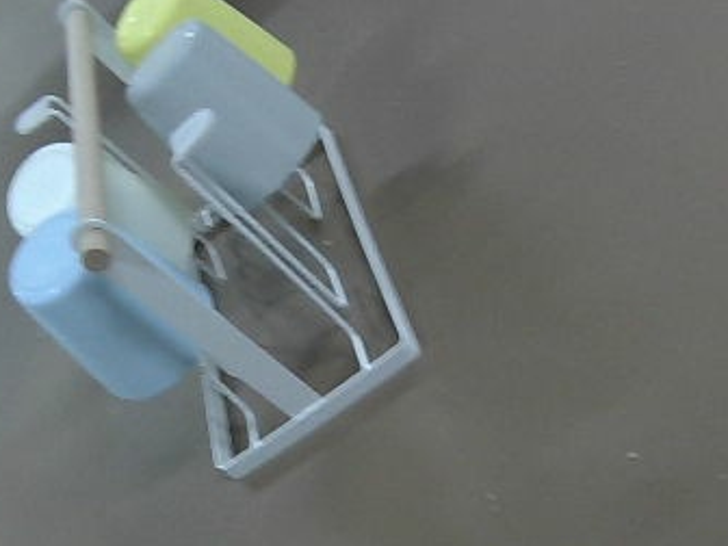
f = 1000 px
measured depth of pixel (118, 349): 48.7 cm
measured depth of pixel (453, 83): 64.2 cm
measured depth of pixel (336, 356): 56.1 cm
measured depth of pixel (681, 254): 46.4 cm
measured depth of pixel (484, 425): 47.3 cm
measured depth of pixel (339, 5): 78.9 cm
